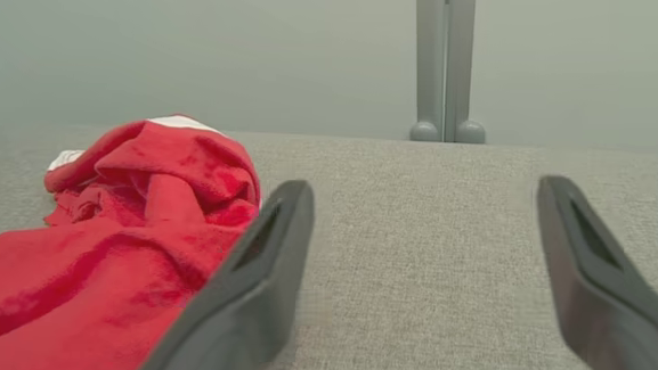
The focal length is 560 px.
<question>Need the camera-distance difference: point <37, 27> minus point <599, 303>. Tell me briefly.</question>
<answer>Point <37, 27> is 29.3 in farther back.</answer>
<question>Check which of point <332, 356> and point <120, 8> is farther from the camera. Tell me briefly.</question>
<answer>Point <120, 8> is farther.</answer>
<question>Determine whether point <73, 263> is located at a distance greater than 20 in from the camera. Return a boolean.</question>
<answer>False</answer>
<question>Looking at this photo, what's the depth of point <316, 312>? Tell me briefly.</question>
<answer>I'd estimate 11.1 in.</answer>
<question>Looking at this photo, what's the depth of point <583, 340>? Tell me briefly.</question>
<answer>3.2 in.</answer>
